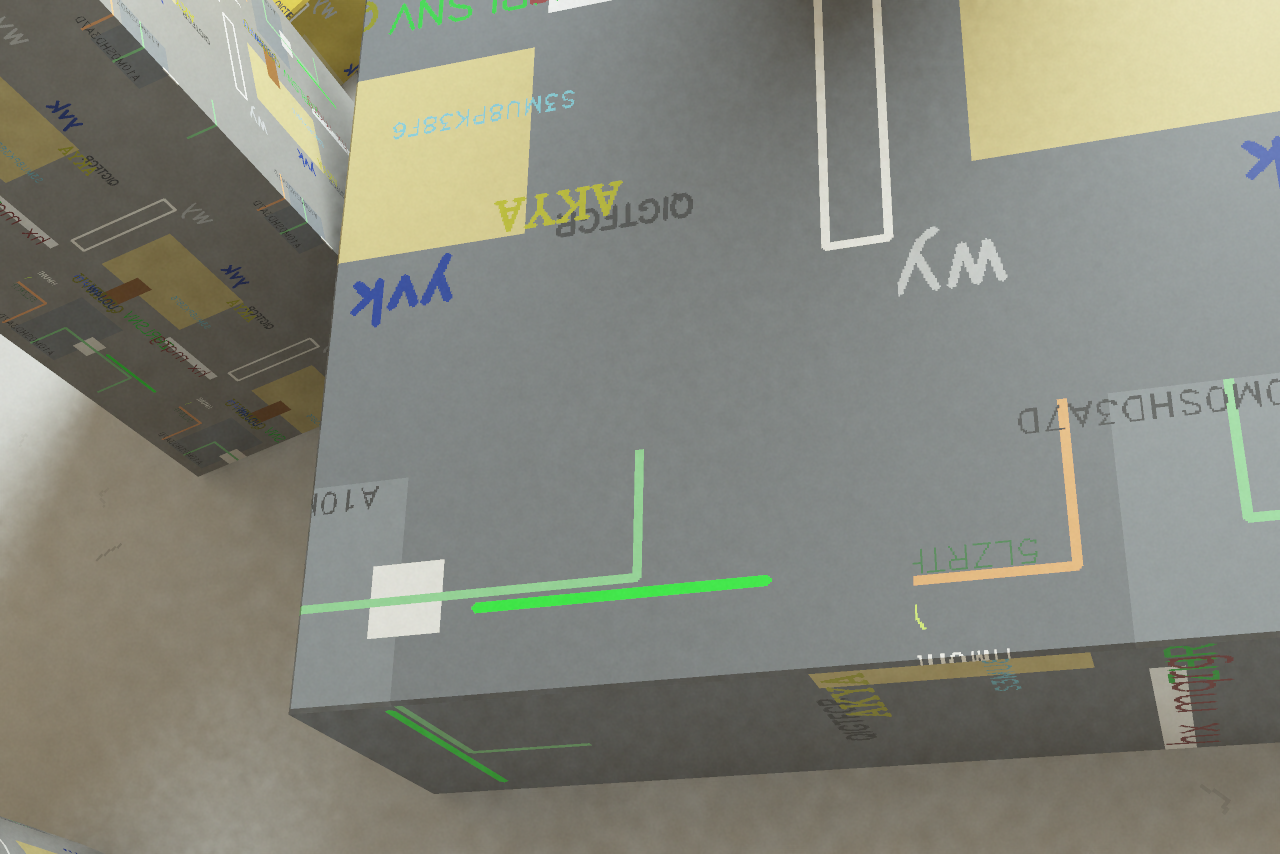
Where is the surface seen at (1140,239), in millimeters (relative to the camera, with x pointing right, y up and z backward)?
(87, 32, -296)

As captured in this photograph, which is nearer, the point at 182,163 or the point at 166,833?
the point at 182,163

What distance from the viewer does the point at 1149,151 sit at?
0.303m

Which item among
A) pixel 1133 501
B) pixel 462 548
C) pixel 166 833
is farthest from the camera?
pixel 166 833

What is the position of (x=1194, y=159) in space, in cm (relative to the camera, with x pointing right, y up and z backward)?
(9.7, 4.7, -30.0)

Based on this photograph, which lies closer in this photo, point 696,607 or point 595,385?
point 696,607

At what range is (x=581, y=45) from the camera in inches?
13.97

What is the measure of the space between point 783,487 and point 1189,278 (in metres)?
0.077

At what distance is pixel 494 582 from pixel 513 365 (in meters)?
0.044

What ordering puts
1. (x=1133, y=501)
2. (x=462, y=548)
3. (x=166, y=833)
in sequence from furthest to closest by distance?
(x=166, y=833)
(x=462, y=548)
(x=1133, y=501)

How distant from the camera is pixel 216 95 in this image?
12.86 inches

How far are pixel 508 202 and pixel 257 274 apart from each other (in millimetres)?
58

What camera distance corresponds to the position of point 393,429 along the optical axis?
330 mm

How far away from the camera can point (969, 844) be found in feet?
1.075

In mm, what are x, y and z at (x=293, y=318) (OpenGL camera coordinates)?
(-76, 24, -377)

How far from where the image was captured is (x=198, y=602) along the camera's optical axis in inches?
16.03

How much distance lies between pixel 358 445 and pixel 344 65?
0.164m

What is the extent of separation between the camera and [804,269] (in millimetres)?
315

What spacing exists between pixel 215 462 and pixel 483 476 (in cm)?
12.4

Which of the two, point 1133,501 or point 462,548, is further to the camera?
point 462,548

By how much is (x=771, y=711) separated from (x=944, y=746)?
0.041 meters

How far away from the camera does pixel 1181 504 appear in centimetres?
27.5

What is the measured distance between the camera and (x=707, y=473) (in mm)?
304
